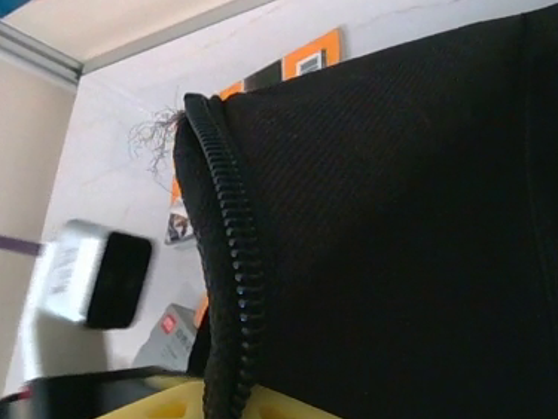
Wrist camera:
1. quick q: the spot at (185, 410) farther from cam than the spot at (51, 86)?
No
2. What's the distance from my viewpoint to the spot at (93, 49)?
33.9 in
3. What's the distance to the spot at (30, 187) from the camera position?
34.5 in
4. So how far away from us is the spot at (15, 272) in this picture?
33.5 in
